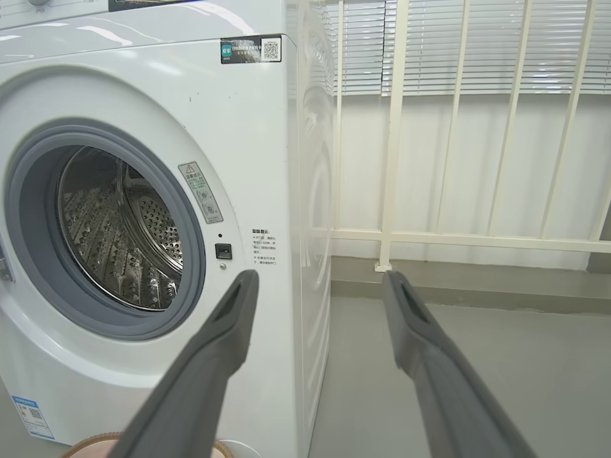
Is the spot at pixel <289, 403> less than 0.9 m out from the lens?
yes
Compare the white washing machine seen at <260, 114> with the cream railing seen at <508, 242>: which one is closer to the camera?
the white washing machine
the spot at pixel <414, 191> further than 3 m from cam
no
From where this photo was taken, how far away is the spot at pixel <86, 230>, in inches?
about 24.2 in
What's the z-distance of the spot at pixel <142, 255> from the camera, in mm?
about 748 mm
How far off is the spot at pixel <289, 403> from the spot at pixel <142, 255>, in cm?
about 51.7 cm
